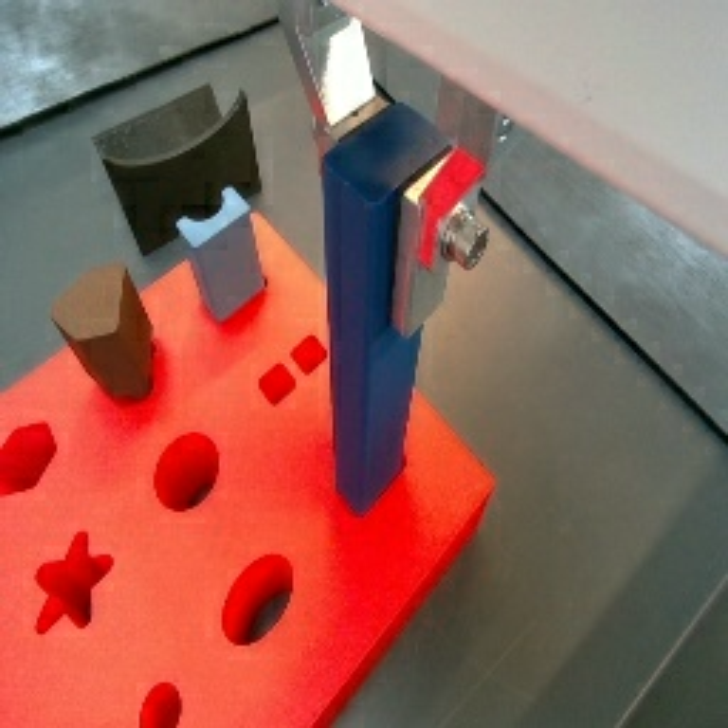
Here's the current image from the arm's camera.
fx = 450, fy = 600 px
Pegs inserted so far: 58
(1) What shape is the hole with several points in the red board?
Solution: A star
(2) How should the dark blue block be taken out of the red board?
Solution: Grip it firmly and lift straight up
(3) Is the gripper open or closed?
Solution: Closed on a blue block
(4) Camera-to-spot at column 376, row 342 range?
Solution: 14.8 cm
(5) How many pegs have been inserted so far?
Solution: 58 pegs
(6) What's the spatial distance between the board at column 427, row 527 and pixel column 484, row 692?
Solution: 7.7 cm
